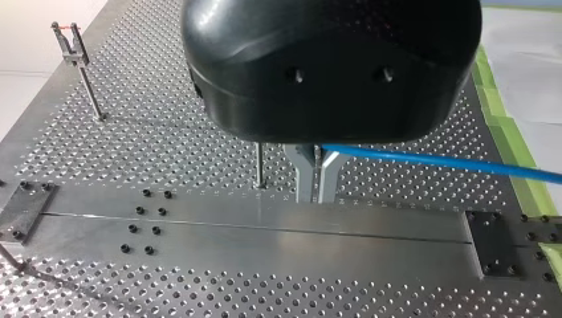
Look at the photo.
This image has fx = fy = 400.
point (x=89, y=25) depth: 87.7 centimetres.
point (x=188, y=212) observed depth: 55.3 centimetres.
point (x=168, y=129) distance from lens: 66.5 centimetres.
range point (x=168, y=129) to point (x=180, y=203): 15.9 centimetres.
